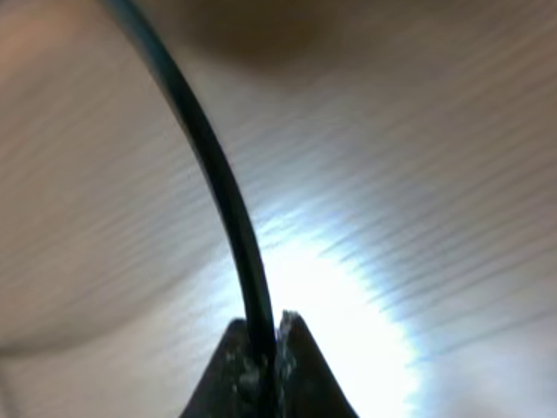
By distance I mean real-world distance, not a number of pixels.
Going straight from the spot at pixel (375,27) to the spot at pixel (286,370) covers 4.3in.
The depth of the spot at pixel (403,408) is 7.5in.
The actual distance between the spot at pixel (21,324) and the spot at pixel (487,358) is close to 7.0in.
The spot at pixel (98,170) has a depth from the camera of 6.4in.
